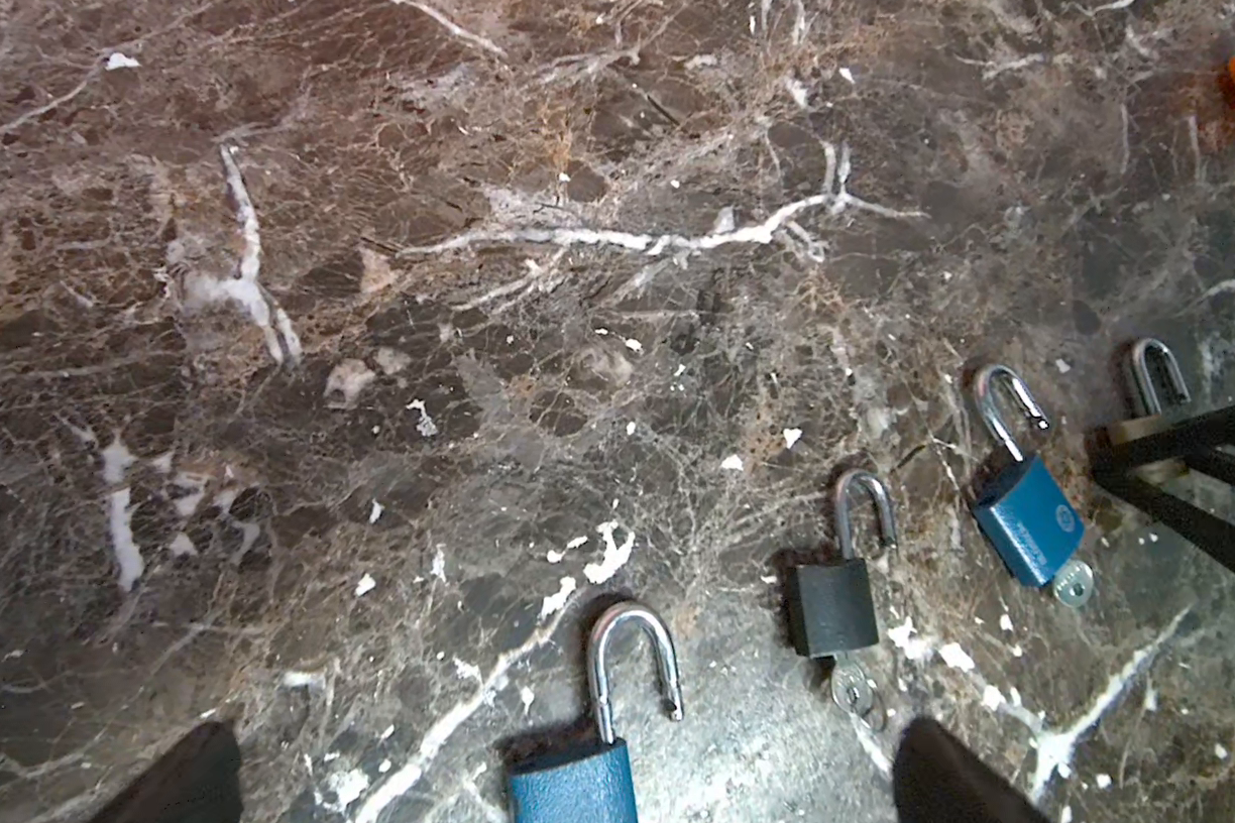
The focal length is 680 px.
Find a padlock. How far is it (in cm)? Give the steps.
Location: (831, 614)
Edge pixels: (826, 656), (860, 470)
Size in pixels = sqrt((860 - 826)^2 + (656 - 470)^2) = 189 px
Physical size: about 6.7 cm
Distance from the camera = focal length * physical size / size in pixels = 680 * 6.7 / 189 = 24.1 cm
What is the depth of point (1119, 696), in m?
0.274
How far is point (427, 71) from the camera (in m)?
0.251
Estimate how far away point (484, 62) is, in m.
0.258
